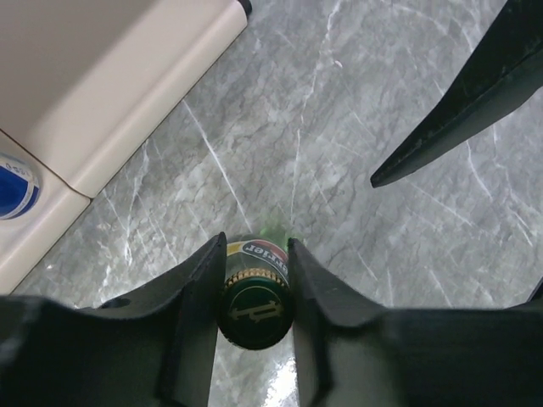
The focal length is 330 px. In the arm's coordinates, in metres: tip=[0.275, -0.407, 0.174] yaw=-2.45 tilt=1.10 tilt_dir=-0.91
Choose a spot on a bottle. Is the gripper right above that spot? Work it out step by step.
Bottle: at (19, 186)
Going straight down, the gripper lands at: (257, 262)
Gap right in the picture ≈ -0.187 m
Gap up in the picture ≈ 0.053 m
Picture right, in the arm's axes = (cos(yaw), sin(yaw)) = (cos(-2.45), sin(-2.45)) = (-0.770, -0.638)
Picture up, in the arm's axes = (-sin(yaw), cos(yaw)) = (0.638, -0.770)
Move = gap right × picture right + gap up × picture up = -0.187 × (-0.770, -0.638) + 0.053 × (0.638, -0.770) = (0.178, 0.078) m
Goal = tip + move = (0.275, -0.407) + (0.178, 0.078) = (0.453, -0.329) m
Distance to move = √(0.178² + 0.078²) = 0.194 m
Lined up (within 0.02 m)? 0.194 ≥ 0.02, so no
